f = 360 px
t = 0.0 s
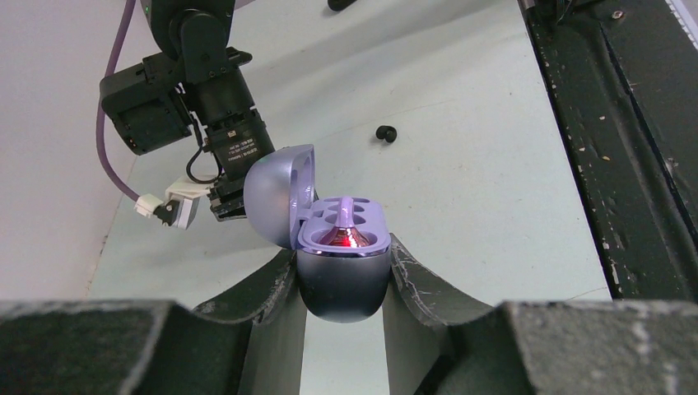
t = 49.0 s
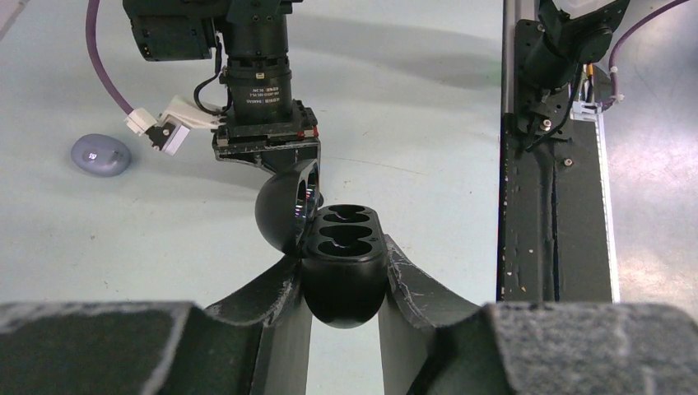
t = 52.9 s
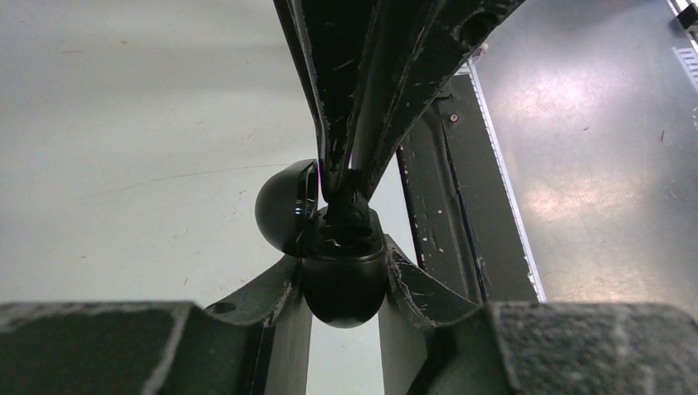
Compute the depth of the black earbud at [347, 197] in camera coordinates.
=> Roughly 12.3 cm.
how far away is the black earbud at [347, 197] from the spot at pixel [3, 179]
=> Roughly 45.0 cm.
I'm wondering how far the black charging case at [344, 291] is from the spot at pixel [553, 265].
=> Roughly 38.5 cm.
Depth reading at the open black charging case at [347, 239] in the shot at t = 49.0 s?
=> Roughly 11.2 cm.
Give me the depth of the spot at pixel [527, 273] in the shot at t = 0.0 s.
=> Roughly 31.0 cm.
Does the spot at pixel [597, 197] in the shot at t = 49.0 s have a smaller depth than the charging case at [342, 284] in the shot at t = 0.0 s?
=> No.
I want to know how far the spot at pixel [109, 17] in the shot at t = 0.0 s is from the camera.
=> Roughly 71.6 cm.
